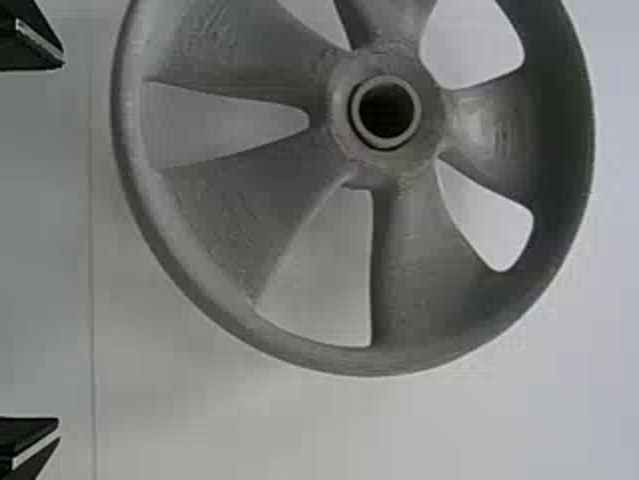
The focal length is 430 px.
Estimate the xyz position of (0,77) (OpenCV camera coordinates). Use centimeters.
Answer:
(-24.8, -12.7, 31.2)

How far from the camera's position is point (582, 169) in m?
0.284

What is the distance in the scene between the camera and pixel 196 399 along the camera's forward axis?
0.326 m

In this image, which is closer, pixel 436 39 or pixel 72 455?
pixel 72 455

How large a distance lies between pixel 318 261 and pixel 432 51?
7.86 inches

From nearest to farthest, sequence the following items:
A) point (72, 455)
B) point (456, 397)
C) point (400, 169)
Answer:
point (400, 169) < point (72, 455) < point (456, 397)

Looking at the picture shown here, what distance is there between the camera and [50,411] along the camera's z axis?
1.010 ft

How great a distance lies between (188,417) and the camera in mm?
325

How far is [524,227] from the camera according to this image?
0.376m

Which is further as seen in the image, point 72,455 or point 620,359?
point 620,359

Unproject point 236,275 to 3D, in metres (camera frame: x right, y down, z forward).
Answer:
(-0.046, 0.019, 0.236)

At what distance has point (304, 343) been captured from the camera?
0.230 meters

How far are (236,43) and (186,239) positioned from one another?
0.114 meters

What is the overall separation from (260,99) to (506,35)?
253 mm

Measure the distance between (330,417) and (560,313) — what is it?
0.211 m

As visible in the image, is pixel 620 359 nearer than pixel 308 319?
No

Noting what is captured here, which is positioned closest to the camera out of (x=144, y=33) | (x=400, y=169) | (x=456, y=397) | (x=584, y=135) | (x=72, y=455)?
(x=144, y=33)

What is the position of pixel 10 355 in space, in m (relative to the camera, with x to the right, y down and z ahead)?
(-0.235, 0.088, 0.305)

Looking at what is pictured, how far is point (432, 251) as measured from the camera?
0.877ft

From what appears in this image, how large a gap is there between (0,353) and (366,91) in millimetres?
322

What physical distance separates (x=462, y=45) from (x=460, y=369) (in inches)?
10.61

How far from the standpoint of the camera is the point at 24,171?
312 millimetres

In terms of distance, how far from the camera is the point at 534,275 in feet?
0.897
